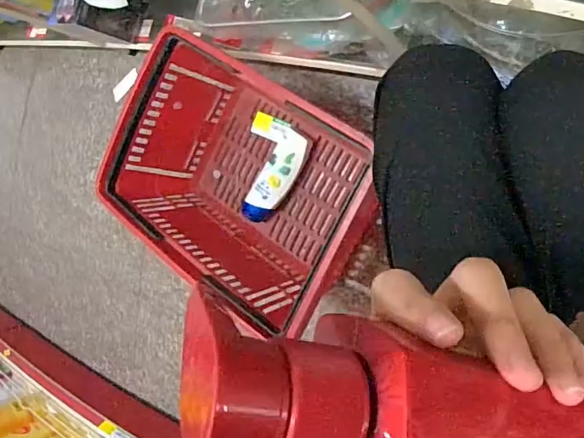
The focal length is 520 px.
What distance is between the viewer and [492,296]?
160 mm

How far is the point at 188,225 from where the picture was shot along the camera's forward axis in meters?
0.905

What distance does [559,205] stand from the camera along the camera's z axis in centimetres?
36.9

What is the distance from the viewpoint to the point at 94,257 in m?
1.124

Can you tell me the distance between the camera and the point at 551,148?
1.208 feet

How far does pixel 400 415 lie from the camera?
4.81 inches

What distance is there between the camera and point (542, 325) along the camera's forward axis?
0.163 metres
